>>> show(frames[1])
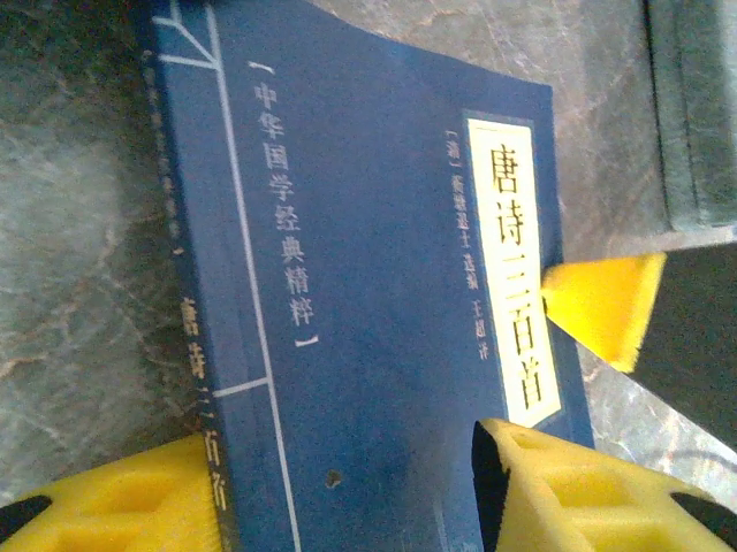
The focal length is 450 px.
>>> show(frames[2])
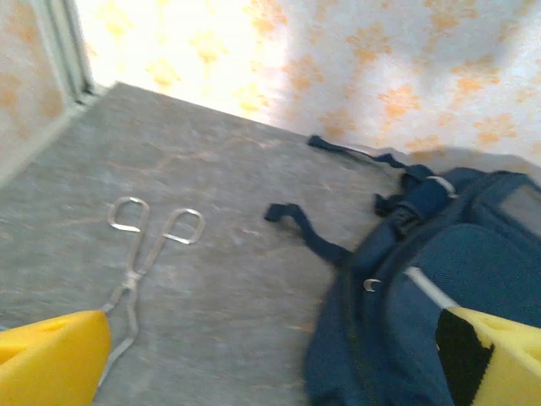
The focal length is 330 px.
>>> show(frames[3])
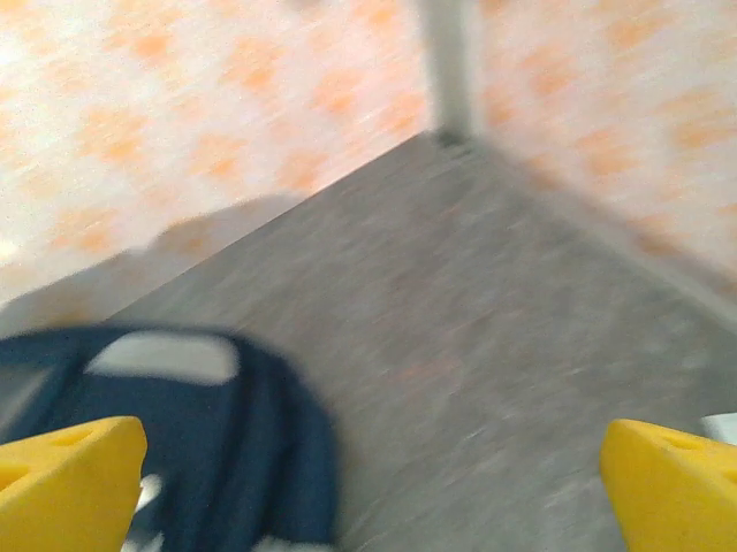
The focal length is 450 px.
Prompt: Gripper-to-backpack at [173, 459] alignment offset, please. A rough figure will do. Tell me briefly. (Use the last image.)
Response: Approximately 13 centimeters to the left and 15 centimeters down.

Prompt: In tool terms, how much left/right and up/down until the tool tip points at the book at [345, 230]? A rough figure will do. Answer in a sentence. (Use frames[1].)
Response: Move the gripper 0 centimeters to the left and 4 centimeters up.

